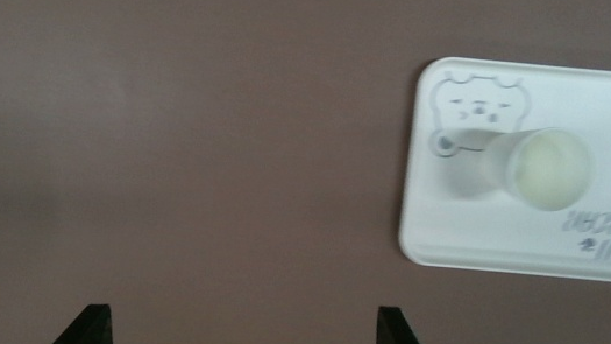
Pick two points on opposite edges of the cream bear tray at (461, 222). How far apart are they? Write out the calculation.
Actual size ≈ 22.1 cm
Opposite edges: (519, 271), (537, 66)
Size in the image = √((537 − 519)² + (271 − 66)²) = 206 px
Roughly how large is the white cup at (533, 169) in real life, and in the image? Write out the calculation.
Actual size ≈ 11.3 cm
Opposite edges: (482, 169), (594, 169)
Size in the image = 594 − 482 = 112 px
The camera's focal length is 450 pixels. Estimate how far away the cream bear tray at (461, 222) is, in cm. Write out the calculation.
Distance from the camera = focal length × actual size ÷ size in the image = 450 × 22.1 ÷ 206 = 48.3 cm
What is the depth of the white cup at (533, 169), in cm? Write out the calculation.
Distance from the camera = focal length × actual size ÷ size in the image = 450 × 11.3 ÷ 112 = 45.4 cm
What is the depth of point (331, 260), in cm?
49.9
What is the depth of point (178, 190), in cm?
49.3
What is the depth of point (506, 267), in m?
0.490
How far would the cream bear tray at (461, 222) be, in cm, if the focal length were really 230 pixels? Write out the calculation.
Distance from the camera = focal length × actual size ÷ size in the image = 230 × 22.1 ÷ 206 = 24.7 cm
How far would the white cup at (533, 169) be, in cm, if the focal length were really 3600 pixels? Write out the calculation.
Distance from the camera = focal length × actual size ÷ size in the image = 3600 × 11.3 ÷ 112 = 363.2 cm
